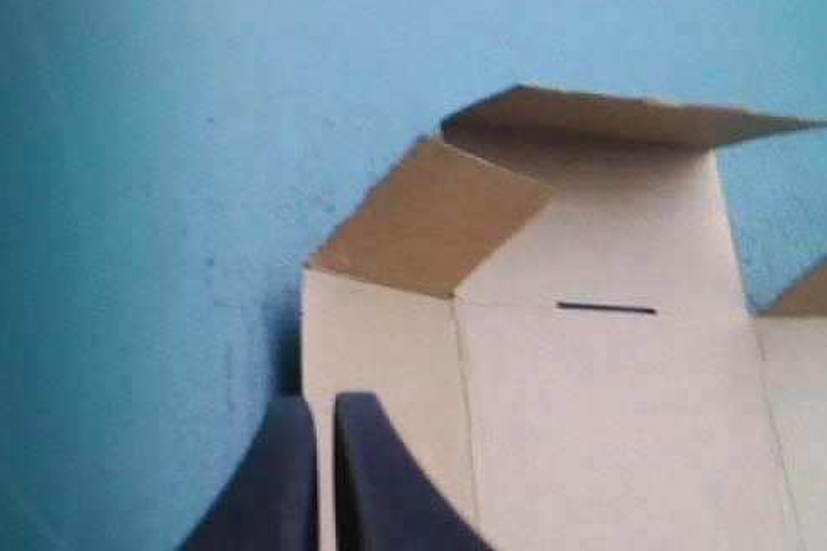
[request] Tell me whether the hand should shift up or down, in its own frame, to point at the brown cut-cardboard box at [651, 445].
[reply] down
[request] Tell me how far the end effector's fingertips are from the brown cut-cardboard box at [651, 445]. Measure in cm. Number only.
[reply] 37.0
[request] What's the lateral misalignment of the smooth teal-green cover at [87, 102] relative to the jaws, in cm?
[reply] left by 12.0
